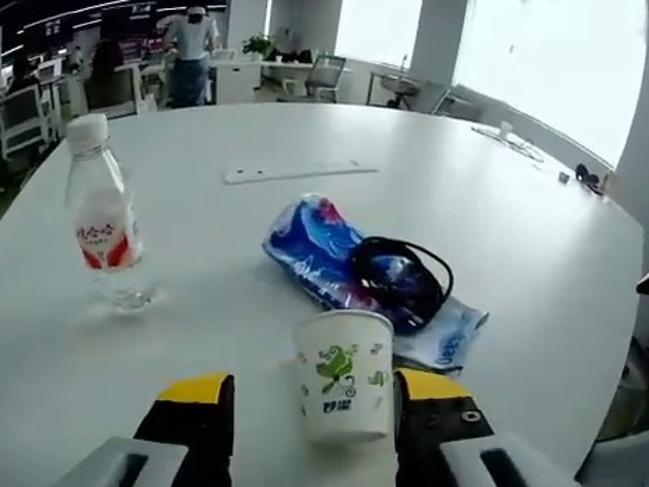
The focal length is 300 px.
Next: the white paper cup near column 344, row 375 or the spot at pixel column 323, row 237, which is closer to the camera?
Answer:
the white paper cup near column 344, row 375
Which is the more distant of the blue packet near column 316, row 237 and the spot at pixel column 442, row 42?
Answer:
the spot at pixel column 442, row 42
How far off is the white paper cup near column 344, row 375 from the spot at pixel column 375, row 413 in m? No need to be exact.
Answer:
0.03 metres
